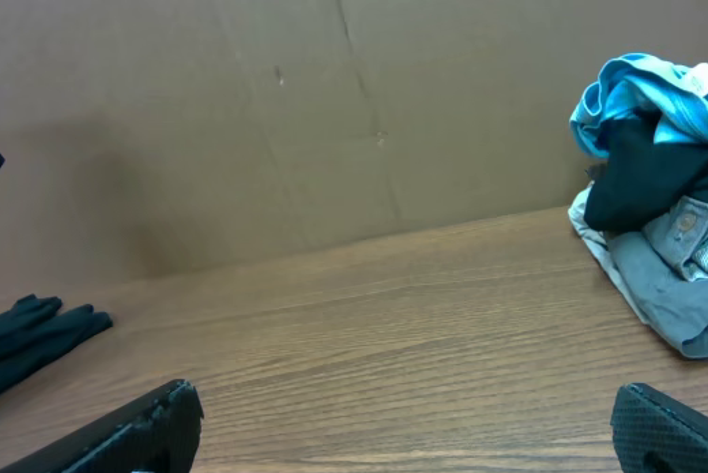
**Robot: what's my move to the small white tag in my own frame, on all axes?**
9.2 in right, 1.9 in up and 11.6 in forward

